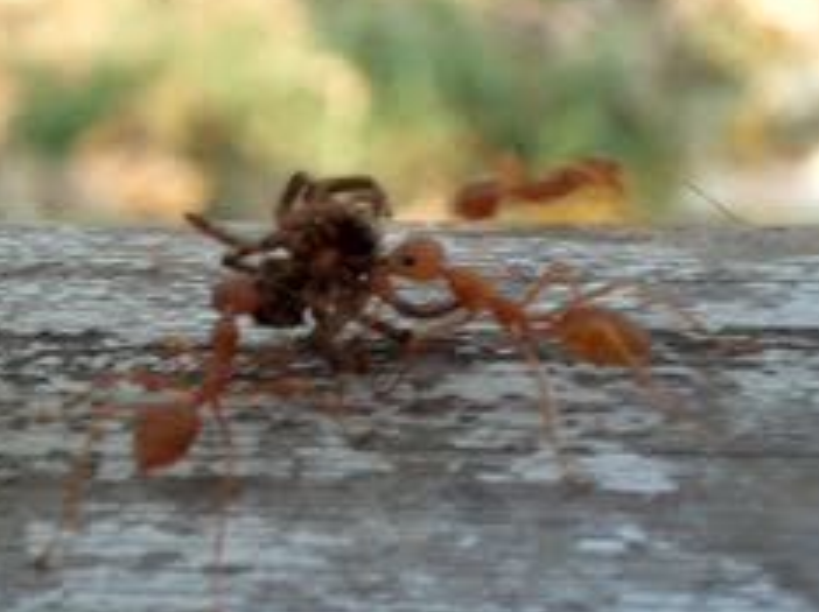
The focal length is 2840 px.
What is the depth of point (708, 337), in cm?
8.8
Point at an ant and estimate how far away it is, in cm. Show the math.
Position in the image: (561, 319)
Edges: (386, 271), (715, 333)
Apparent size = sqrt((715 - 386)^2 + (333 - 271)^2) = 335 px
Physical size ≈ 1.0 cm
Depth = focal length * physical size / apparent size = 2840 * 1.0 / 335 = 8.5 cm
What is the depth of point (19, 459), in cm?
8.0
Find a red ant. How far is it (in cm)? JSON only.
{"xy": [176, 421], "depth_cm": 7.9}
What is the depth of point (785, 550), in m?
0.075
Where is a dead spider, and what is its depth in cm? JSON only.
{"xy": [323, 264], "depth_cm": 9.3}
